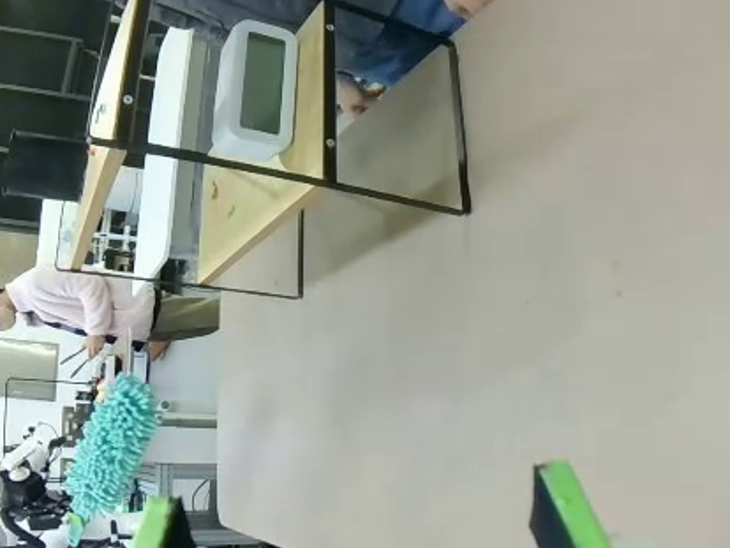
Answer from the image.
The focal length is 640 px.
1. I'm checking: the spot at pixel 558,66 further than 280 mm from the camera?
Yes
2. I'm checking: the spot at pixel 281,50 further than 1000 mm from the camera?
No
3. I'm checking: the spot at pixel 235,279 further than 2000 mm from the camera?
No
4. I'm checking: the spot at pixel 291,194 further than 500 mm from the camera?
Yes
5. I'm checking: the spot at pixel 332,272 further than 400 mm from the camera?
Yes
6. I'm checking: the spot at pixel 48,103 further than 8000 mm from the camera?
No
